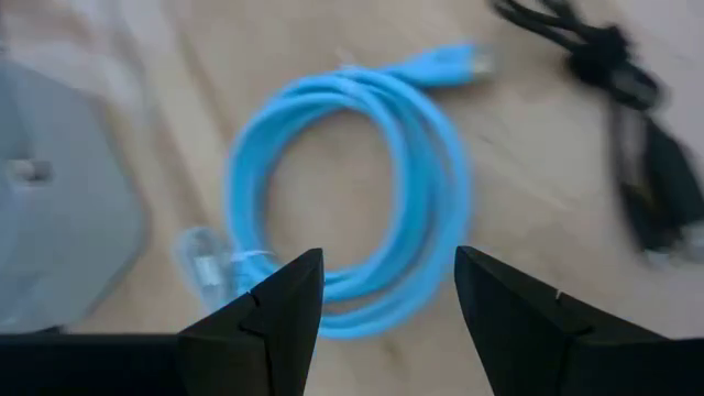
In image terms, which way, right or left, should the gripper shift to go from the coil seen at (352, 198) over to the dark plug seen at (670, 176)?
right
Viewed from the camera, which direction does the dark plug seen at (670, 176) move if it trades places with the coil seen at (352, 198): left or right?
left
